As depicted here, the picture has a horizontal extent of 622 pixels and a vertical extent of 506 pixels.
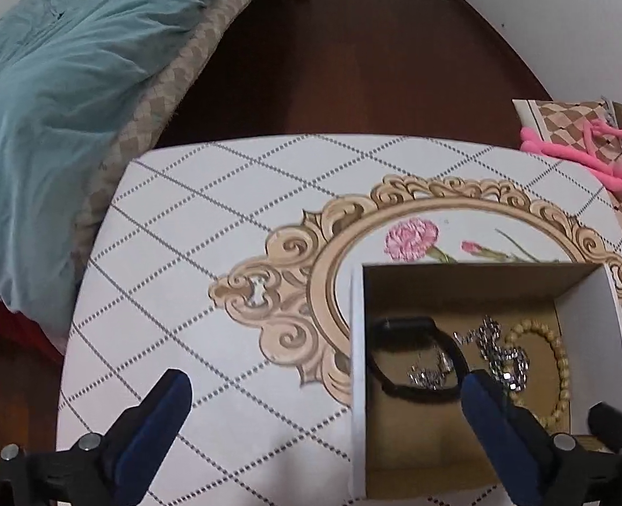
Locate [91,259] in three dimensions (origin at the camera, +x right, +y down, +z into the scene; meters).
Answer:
(-0.218, 0.003, 0.275)

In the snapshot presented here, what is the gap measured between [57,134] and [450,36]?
1712 mm

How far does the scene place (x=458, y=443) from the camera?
17.9 centimetres

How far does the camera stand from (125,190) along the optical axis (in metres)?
0.312

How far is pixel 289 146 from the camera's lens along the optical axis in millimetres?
315

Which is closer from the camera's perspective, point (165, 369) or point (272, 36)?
point (165, 369)

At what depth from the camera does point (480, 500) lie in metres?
0.157

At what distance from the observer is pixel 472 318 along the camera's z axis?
217mm

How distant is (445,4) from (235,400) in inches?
92.45

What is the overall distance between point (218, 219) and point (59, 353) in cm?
31.0

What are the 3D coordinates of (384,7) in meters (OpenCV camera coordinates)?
(0.400, -1.419, 1.478)

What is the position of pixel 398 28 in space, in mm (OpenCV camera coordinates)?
(413, -1119, 1319)

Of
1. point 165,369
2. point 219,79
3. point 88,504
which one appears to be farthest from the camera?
point 219,79

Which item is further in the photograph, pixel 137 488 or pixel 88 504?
pixel 137 488

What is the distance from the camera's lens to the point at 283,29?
1367 mm

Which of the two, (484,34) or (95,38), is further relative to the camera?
(484,34)

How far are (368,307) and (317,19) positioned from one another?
1.740 meters

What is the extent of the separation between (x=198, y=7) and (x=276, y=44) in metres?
0.921

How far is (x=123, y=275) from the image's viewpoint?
0.263 metres

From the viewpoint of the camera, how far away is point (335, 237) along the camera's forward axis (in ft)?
0.862

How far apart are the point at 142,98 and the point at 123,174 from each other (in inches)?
6.00

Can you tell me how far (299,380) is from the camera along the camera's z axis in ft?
0.697

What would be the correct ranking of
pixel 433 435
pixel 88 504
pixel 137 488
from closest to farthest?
1. pixel 88 504
2. pixel 137 488
3. pixel 433 435
